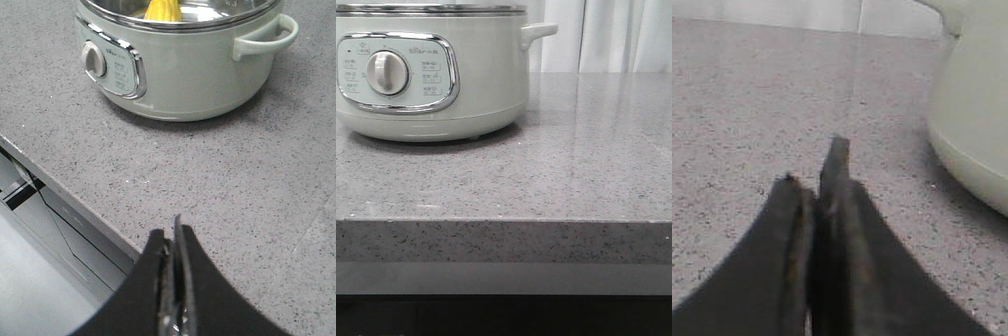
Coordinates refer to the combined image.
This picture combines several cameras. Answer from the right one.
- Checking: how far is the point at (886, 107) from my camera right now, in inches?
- The camera is 21.1in from the point at (886, 107).
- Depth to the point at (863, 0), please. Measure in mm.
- I'd say 765mm.
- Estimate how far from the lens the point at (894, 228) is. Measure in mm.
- Estimated at 355mm.
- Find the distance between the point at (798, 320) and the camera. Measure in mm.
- The depth is 88mm.
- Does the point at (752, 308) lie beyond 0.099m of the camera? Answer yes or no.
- No.
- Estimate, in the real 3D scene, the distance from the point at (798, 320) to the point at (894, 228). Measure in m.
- About 0.269m apart.
